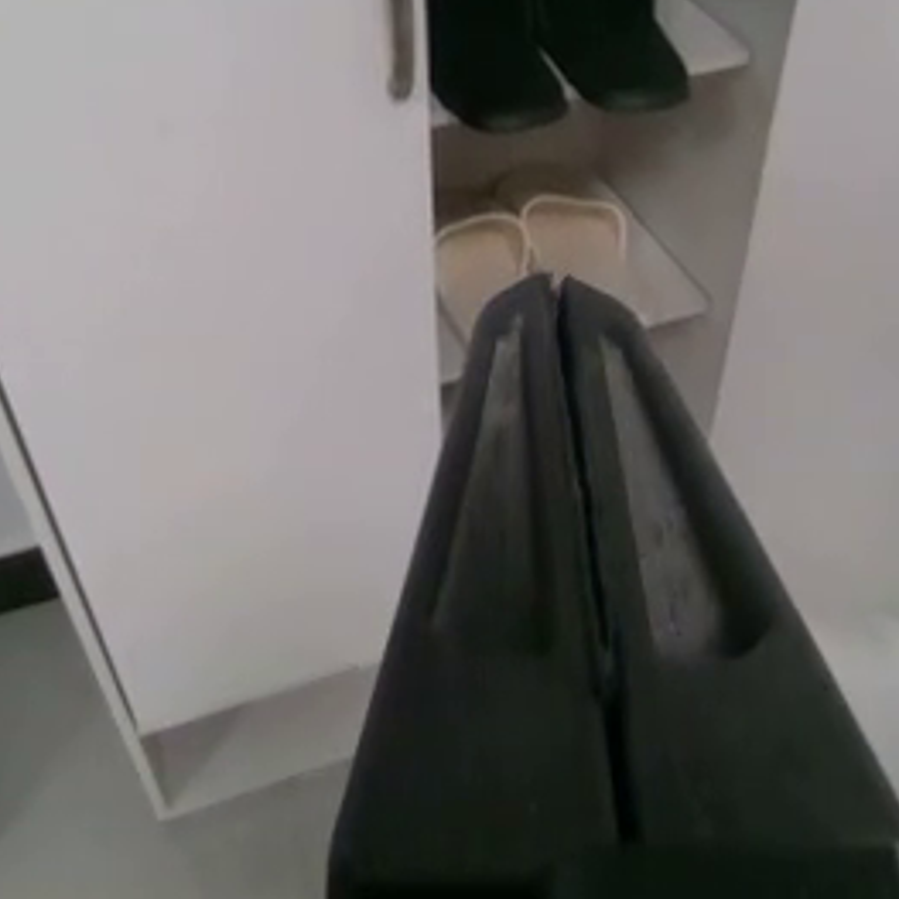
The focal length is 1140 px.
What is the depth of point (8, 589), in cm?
102.6
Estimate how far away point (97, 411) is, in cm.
60.5
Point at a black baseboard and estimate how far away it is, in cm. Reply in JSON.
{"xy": [1, 586], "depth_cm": 101.9}
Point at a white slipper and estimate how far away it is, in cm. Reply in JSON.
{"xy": [572, 217], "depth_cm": 85.2}
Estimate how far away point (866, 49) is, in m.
0.594
